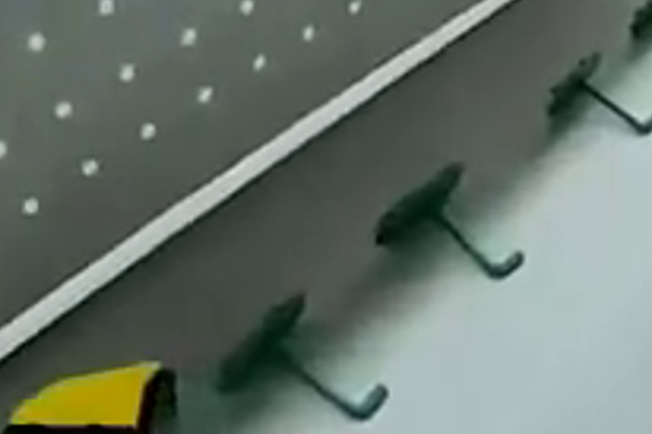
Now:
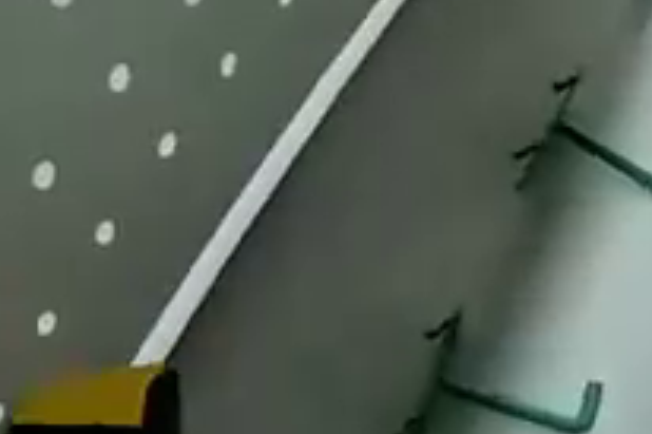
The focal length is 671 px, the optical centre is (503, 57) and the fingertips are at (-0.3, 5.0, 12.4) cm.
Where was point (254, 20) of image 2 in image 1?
[174, 105]
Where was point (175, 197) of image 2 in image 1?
[90, 205]
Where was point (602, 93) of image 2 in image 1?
[476, 196]
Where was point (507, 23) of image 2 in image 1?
[404, 148]
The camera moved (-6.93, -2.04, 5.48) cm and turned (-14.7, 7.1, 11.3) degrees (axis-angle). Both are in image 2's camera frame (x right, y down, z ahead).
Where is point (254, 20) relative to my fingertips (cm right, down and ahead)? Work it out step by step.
Same point in image 1: (174, 105)
Lens distortion: too large to triangulate
Depth by eye ≈ 16.2 cm
Right of the camera ≈ -6.3 cm
Down from the camera ≈ -0.9 cm
Offset = (right, down, depth) - fingertips = (-6.3, -0.9, 16.2) - (-0.3, 5.0, 12.4) = (-6.0, -5.9, 3.8) cm
If I closed now, would that point be between the fingertips? no
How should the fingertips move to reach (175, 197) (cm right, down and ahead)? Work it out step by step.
Same point in image 1: (90, 205)
Lens distortion: too large to triangulate
Depth by eye ≈ 15.0 cm
Right of the camera ≈ -8.1 cm
Down from the camera ≈ 3.5 cm
Offset = (right, down, depth) - fingertips = (-8.1, 3.5, 15.0) - (-0.3, 5.0, 12.4) = (-7.8, -1.5, 2.6) cm
If I closed now, would that point be between the fingertips? no
